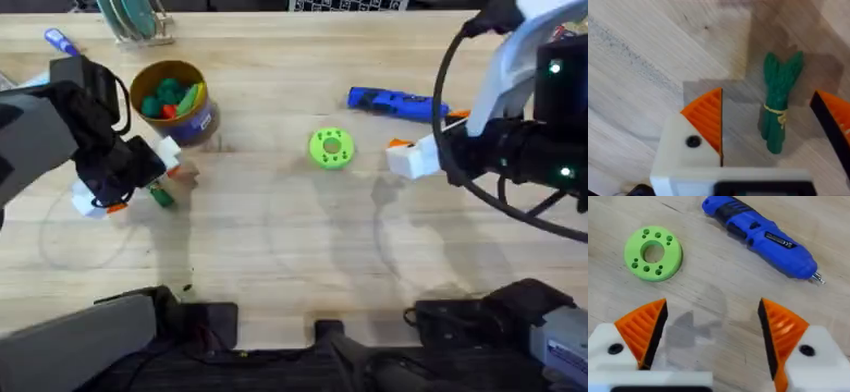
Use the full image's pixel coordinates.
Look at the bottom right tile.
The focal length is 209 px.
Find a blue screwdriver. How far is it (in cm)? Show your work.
Position in the image: (760, 237)
Endpoints: (755, 252), (775, 225)
Size in pixels = √((775 - 755)² + (252 - 225)²) = 34 px
Physical size ≈ 5.1 cm
Depth = focal length · physical size / size in pixels = 209 · 5.1 / 34 = 31.3 cm
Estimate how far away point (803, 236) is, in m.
0.357
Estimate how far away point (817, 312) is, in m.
0.339
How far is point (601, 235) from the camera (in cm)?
35.0
